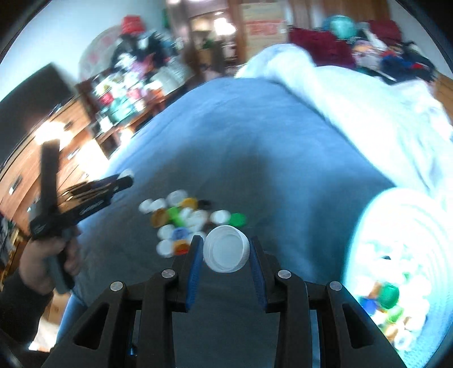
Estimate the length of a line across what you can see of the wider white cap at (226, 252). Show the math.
True size ≈ 3.3 cm
Endpoints: (226, 224), (226, 273)
Size in the image = 273 - 224 = 49 px
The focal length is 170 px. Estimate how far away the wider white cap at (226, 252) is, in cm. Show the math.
Depth = focal length × true size / size in the image = 170 × 3.3 / 49 = 11.4 cm
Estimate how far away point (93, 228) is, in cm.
34.5
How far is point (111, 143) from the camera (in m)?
1.17
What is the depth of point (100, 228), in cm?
34.2
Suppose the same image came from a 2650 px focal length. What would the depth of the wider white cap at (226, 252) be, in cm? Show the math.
Depth = focal length × true size / size in the image = 2650 × 3.3 / 49 = 178.5 cm
